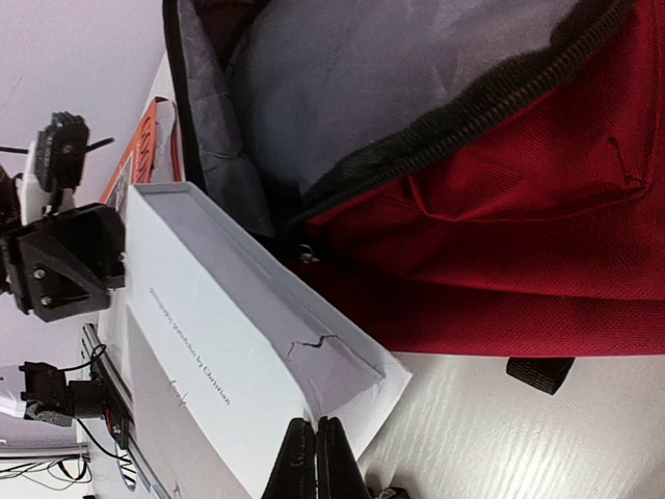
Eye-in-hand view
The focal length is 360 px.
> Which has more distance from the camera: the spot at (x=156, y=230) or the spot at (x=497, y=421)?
The spot at (x=156, y=230) is deeper.
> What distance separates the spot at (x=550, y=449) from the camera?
That's 12.2 cm.
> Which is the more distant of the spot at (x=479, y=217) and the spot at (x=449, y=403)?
The spot at (x=449, y=403), I'd say.
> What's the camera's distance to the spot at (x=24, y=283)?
Depth: 19.8 cm.
